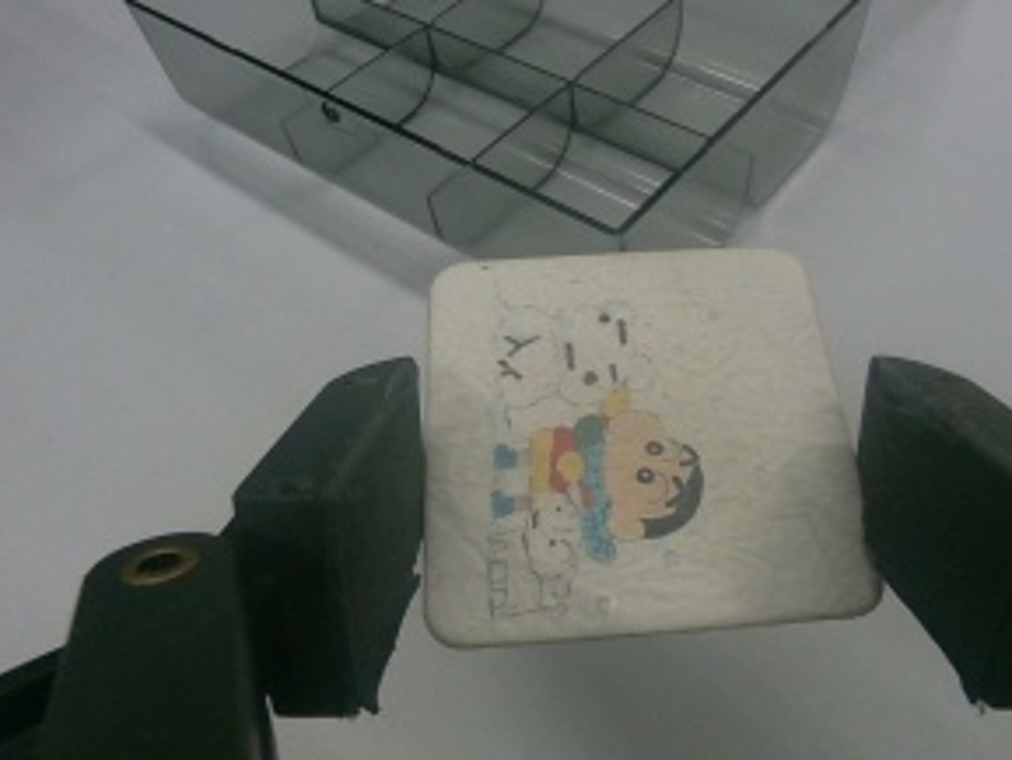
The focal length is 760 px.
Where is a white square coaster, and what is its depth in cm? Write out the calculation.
Position in the image: (642, 509)
Endpoints: (429, 457), (845, 429)
Apparent span = sqrt((845 - 429)^2 + (457 - 429)^2) = 417 px
Actual span: about 5.1 cm
Distance = focal length * actual span / apparent span = 760 * 5.1 / 417 = 9.3 cm
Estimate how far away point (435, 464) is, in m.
0.091
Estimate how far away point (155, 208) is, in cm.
23.9
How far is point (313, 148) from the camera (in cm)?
22.0
